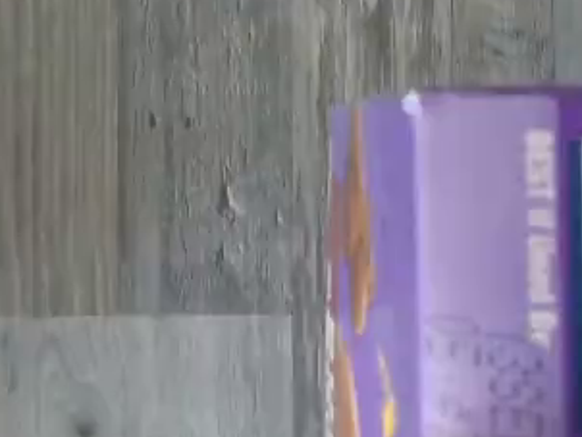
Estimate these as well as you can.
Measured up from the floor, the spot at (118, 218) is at 0.0 inches.
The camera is 21.2 inches above the floor.
